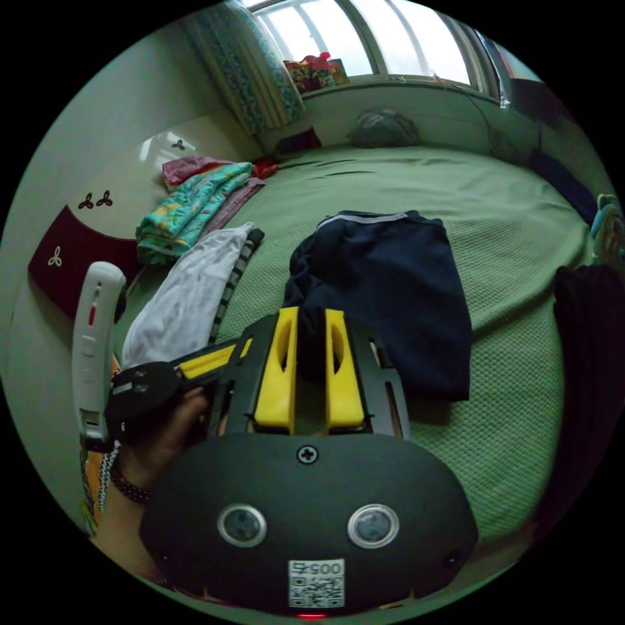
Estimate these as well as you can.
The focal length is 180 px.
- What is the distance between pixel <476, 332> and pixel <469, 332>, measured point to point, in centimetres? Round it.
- Around 3 cm.
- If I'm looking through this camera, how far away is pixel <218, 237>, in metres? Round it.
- 0.36 m or so.
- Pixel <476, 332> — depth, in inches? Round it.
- 7 in or so.
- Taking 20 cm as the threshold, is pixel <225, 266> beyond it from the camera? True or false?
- True.
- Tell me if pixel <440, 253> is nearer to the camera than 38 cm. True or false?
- True.
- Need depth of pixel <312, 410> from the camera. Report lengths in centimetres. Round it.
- Its depth is about 20 cm.
